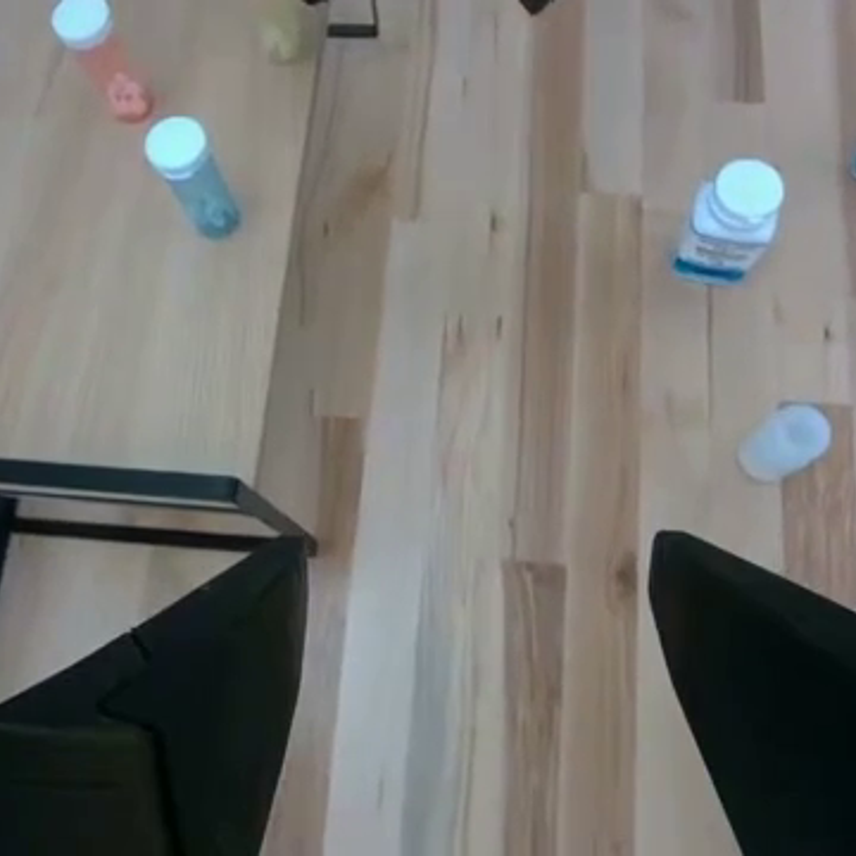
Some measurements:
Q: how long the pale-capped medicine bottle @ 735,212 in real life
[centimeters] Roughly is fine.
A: 9cm
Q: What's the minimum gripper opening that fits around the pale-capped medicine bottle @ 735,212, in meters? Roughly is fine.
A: 0.05m
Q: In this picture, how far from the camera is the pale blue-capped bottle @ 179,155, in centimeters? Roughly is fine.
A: 33cm
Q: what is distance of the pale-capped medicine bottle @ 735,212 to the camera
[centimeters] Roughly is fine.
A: 44cm
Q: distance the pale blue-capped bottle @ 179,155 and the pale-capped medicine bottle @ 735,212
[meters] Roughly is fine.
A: 0.31m
